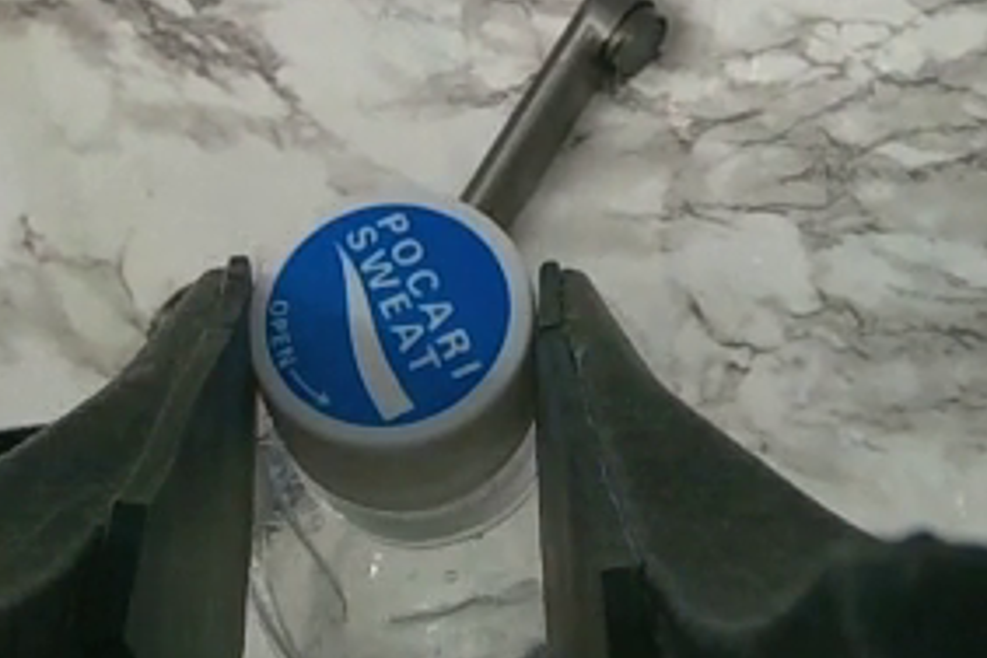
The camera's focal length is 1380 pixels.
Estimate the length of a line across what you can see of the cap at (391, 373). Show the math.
True size ≈ 3.5 cm
Edges: (391, 201), (391, 516)
Apparent size = 516 - 201 = 315 px
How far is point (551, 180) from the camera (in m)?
0.440
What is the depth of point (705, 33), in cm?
41.7
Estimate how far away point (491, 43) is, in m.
0.451
